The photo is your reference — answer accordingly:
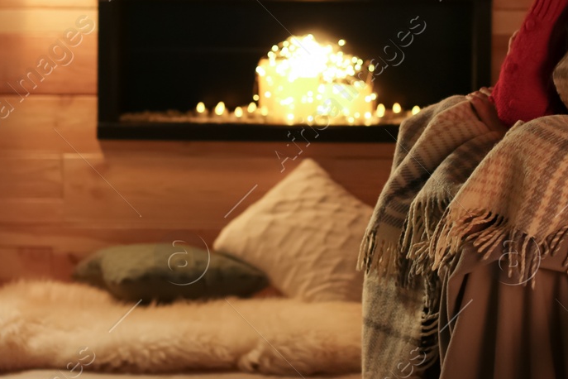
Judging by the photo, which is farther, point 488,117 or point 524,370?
point 488,117

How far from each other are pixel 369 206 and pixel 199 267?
1.79 feet

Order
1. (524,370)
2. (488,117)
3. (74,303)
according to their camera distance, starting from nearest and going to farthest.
1. (524,370)
2. (488,117)
3. (74,303)

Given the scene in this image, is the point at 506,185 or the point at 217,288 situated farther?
the point at 217,288

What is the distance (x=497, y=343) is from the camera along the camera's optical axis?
2.02 meters

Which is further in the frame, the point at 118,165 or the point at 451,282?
the point at 118,165

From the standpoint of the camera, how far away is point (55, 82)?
143 inches

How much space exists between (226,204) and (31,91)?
0.71 meters

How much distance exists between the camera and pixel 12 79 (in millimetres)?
3648

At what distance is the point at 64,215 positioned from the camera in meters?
3.68

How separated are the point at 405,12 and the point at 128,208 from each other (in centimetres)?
107

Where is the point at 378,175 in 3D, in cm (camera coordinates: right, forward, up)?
(29, 358, 5)

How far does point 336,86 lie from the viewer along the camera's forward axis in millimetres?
3626

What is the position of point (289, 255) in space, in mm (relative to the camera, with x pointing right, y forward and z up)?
(18, 3402, -192)

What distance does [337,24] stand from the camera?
11.9 ft

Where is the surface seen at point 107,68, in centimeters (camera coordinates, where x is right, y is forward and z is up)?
(-55, 359, 38)

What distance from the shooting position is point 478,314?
206 centimetres

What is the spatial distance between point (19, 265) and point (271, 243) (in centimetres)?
86

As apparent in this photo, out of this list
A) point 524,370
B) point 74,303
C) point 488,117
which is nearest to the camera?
point 524,370

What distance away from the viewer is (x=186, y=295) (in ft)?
11.1

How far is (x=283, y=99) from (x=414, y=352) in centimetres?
160

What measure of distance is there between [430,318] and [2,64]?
1.99m

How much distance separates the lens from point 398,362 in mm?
2230
